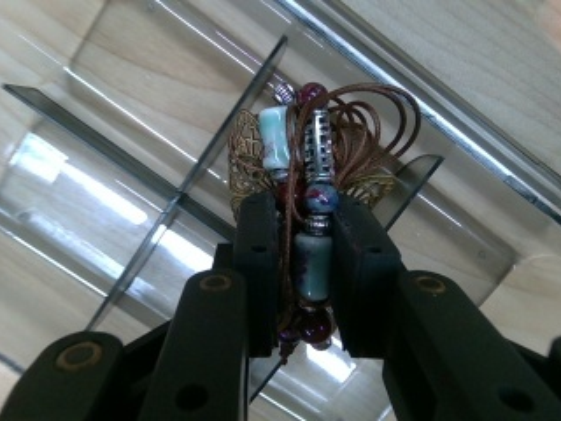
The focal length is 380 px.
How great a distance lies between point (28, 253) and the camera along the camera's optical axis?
0.145 metres

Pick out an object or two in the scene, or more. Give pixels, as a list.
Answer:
- beaded necklace [311, 158]
- divider [186, 188]

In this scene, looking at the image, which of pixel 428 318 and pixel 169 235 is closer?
pixel 428 318

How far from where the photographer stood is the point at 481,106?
0.139 metres

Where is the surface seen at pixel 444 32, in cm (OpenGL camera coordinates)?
(5.7, 6.2, -13.4)

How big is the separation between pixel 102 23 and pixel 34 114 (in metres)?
0.041

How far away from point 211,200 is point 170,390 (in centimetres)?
9.8

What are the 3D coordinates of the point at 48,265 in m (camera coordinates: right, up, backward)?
(-0.091, -0.022, -0.146)

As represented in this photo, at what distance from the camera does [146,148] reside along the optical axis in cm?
13.8

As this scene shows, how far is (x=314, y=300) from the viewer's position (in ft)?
0.312

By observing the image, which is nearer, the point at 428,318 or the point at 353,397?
the point at 428,318

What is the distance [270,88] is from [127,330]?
110 mm

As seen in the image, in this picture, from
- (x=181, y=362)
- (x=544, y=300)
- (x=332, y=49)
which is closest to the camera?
(x=181, y=362)

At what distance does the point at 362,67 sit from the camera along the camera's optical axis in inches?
5.29

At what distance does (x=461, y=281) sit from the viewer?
5.95 inches

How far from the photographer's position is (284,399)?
16.0 centimetres

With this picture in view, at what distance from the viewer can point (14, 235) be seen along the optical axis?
0.143m
